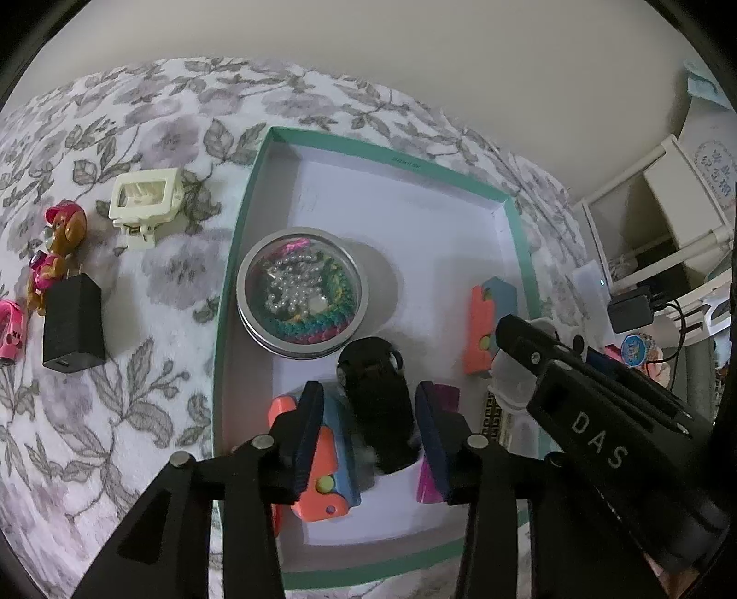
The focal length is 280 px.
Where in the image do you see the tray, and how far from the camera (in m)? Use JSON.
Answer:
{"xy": [516, 239], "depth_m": 0.234}

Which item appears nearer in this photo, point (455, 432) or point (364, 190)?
point (455, 432)

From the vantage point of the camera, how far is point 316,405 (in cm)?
10.0

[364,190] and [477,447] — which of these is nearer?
[477,447]

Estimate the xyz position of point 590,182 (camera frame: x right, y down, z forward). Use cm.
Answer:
(43.8, -26.3, 37.9)

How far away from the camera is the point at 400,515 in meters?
0.151

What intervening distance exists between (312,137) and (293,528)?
266 mm

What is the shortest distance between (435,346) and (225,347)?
0.135 meters

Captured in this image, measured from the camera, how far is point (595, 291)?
280mm

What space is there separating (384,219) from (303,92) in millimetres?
187

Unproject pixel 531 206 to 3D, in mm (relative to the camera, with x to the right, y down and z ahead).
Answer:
(218, -146, 309)

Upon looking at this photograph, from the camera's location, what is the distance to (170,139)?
165 mm

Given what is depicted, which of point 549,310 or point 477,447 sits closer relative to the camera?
point 477,447

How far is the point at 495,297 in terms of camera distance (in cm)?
18.4

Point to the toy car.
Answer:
(376,401)

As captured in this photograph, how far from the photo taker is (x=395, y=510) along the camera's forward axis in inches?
5.95

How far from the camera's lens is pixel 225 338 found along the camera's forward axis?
13.1 centimetres

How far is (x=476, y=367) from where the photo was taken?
0.594 feet

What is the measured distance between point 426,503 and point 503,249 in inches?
9.15
